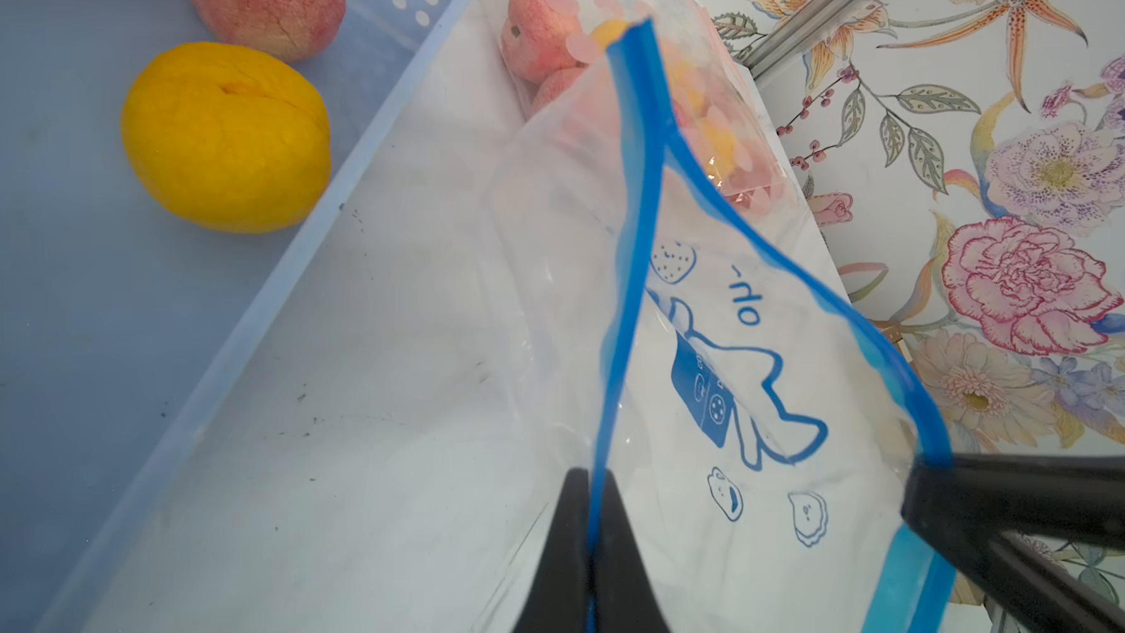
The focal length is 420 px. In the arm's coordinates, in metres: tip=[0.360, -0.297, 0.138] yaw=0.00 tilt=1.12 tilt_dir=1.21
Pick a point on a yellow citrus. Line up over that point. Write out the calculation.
Yellow citrus: pixel (223, 117)
Where the gripper would land: (416, 508)
Error right in the picture ≈ -0.104 m
Error up in the picture ≈ 0.105 m
Picture right, in the arm's axes = (cos(yaw), sin(yaw)) = (cos(0.00), sin(0.00)) = (1.000, 0.000)
Picture up, in the arm's axes = (-sin(yaw), cos(yaw)) = (0.000, 1.000)
Move = error right · picture right + error up · picture up = -0.104 · (1.000, 0.000) + 0.105 · (0.000, 1.000) = (-0.104, 0.105) m
Goal = tip + move = (0.360, -0.297) + (-0.104, 0.105) = (0.256, -0.192) m
Distance to move = √((-0.104)² + 0.105²) = 0.148 m
Lined up to begin with (within 0.02 m)? 0.148 ≥ 0.02, so no
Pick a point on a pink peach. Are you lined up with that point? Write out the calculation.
Pink peach: pixel (542, 9)
Where the gripper would land: (416, 508)
Error right in the picture ≈ 0.010 m
Error up in the picture ≈ 0.275 m
Picture right, in the arm's axes = (cos(yaw), sin(yaw)) = (cos(0.00), sin(0.00)) = (1.000, 0.000)
Picture up, in the arm's axes = (-sin(yaw), cos(yaw)) = (0.000, 1.000)
Move = error right · picture right + error up · picture up = 0.010 · (1.000, 0.000) + 0.275 · (0.000, 1.000) = (0.010, 0.275) m
Goal = tip + move = (0.360, -0.297) + (0.010, 0.275) = (0.370, -0.022) m
Distance to move = √(0.010² + 0.275²) = 0.275 m
Lined up (within 0.02 m)? 0.275 ≥ 0.02, so no
